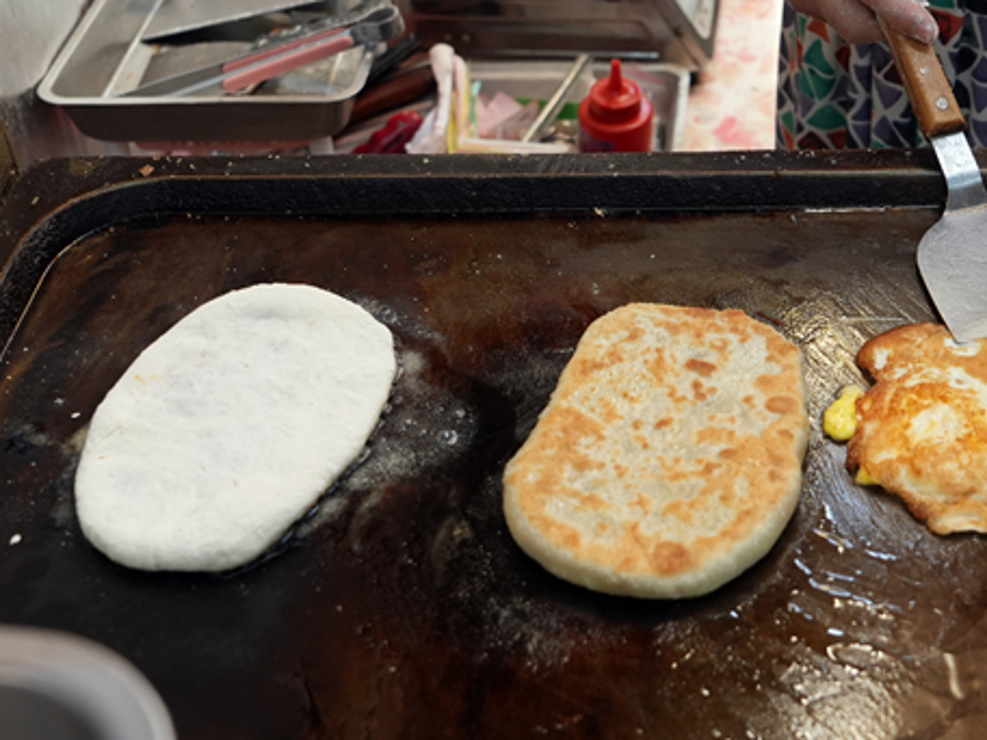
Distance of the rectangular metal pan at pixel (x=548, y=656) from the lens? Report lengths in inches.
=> 29.0 inches.
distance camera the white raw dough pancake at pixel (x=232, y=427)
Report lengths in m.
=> 0.833 meters.
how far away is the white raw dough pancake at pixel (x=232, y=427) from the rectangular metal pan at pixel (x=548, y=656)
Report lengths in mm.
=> 196 millimeters.
